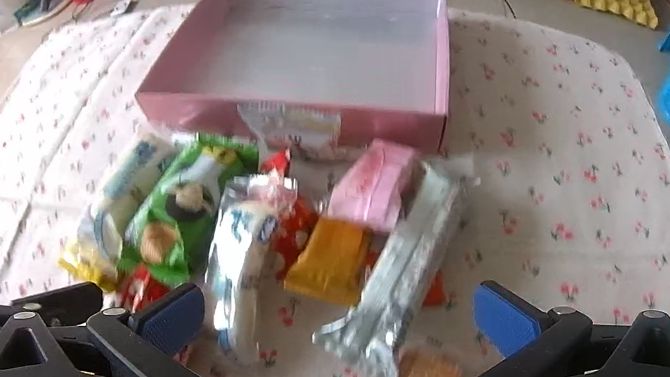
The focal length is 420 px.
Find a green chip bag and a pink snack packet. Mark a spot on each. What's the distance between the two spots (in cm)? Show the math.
Green chip bag: at (167, 237), depth: about 24.5 cm
Pink snack packet: at (365, 197), depth: about 23.3 cm
Offset in the image plane: about 12.6 cm
Depth offset = 24.5 - 23.3 = 1.2 cm
Distance = sqrt(offset in the image plane^2 + depth offset^2) = sqrt(12.6^2 + 1.2^2) = 12.7 cm
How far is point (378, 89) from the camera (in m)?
0.354
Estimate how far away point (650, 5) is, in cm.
89.6
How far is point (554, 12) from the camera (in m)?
0.925
